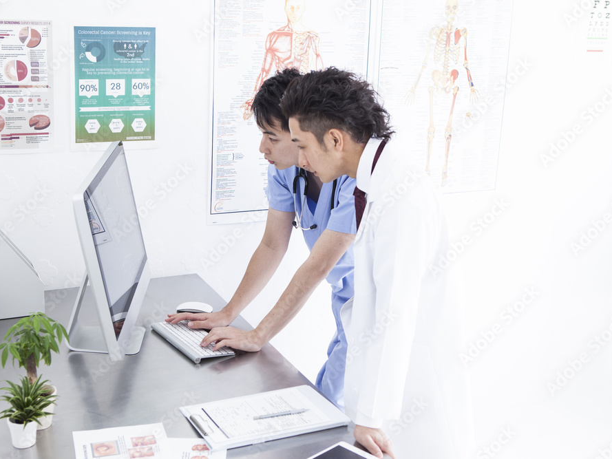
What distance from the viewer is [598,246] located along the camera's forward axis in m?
3.28

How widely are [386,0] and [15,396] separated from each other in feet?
6.47

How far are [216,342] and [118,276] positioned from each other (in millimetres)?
340

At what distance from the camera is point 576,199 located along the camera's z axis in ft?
10.4

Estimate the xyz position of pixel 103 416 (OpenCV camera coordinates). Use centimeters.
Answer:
(-45, 41, 141)

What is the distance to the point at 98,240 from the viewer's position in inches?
56.8

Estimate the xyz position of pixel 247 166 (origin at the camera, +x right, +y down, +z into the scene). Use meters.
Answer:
(-0.22, -0.24, 2.41)

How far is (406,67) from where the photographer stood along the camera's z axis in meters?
2.64

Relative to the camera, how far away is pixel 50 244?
213 cm

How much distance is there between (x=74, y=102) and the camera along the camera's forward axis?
2.05m

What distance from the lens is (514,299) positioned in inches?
125

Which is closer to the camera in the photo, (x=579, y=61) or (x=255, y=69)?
(x=255, y=69)

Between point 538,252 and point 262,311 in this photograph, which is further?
point 538,252

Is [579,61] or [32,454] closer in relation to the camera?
[32,454]

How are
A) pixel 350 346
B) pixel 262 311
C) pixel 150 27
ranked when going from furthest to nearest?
pixel 262 311, pixel 150 27, pixel 350 346

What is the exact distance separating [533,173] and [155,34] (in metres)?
1.88

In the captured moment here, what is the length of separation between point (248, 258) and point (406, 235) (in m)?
1.16

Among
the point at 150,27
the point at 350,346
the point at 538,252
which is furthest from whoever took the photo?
the point at 538,252

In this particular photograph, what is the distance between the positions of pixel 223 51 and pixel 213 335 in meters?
1.05

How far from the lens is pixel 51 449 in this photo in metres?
1.28

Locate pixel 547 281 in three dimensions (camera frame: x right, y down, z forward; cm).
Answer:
(122, 27, 325)

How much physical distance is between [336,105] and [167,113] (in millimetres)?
857

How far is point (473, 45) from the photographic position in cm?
276
